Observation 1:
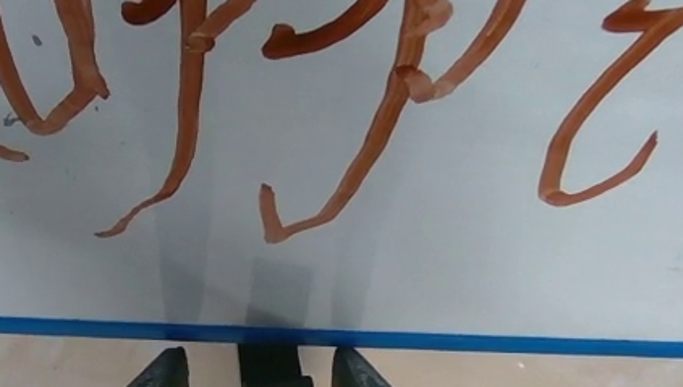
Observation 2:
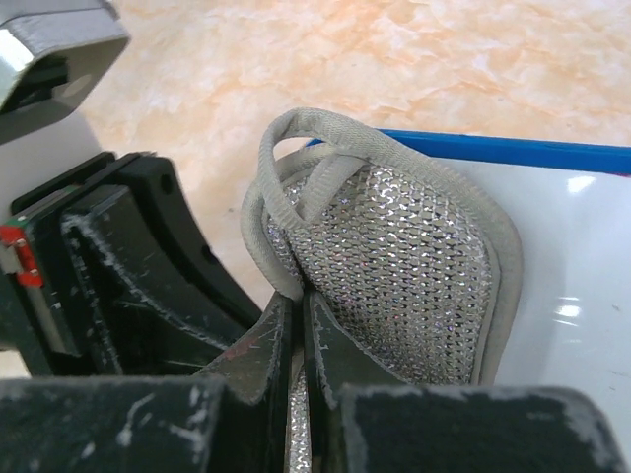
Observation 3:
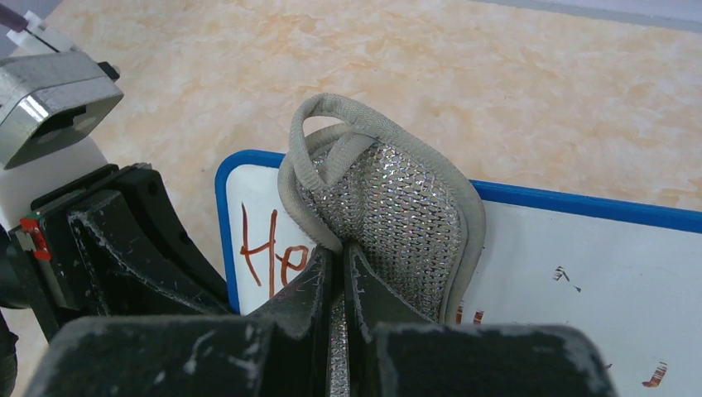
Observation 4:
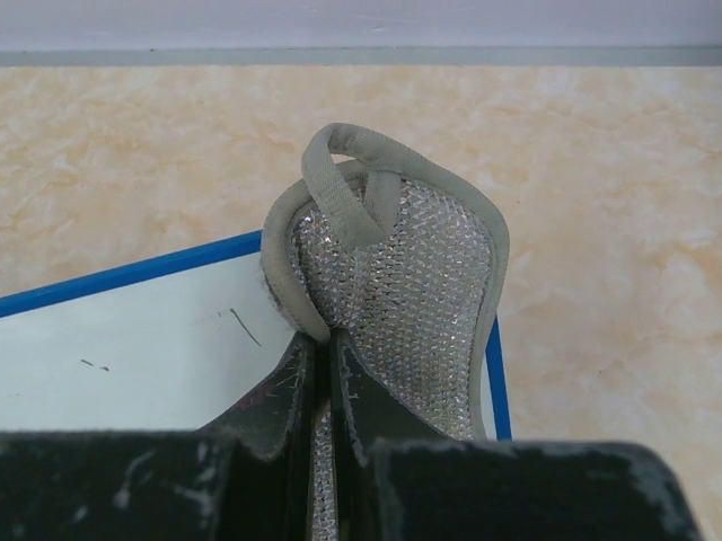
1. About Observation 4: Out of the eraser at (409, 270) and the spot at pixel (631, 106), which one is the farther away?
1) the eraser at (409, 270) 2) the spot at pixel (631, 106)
2)
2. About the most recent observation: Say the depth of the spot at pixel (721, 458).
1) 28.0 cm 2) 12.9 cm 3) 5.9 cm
1)
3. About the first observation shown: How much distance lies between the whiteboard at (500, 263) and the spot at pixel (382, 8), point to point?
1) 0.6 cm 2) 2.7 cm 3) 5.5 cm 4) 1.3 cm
3)
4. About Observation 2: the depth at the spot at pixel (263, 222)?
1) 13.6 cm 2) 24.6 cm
1)
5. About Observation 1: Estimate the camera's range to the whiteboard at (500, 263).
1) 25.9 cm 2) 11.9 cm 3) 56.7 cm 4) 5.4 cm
2)
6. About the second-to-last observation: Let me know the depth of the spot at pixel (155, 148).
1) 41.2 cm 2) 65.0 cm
1)
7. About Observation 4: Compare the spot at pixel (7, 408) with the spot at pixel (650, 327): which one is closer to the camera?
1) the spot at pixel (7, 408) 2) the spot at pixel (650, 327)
1)
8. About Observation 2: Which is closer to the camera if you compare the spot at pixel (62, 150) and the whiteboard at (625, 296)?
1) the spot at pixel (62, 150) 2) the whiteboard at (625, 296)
1)
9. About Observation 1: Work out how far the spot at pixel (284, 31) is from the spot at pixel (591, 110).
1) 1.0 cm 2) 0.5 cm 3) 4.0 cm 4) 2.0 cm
3)
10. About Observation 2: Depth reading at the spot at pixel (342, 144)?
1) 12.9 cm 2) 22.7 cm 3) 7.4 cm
1)
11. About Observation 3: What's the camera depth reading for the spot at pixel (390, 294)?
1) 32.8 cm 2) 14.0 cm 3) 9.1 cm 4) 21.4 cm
3)
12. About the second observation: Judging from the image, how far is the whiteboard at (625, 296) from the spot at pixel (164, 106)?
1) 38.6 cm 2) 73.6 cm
1)
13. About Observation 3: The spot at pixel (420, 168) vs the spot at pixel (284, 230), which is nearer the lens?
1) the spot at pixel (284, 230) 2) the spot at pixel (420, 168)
2)
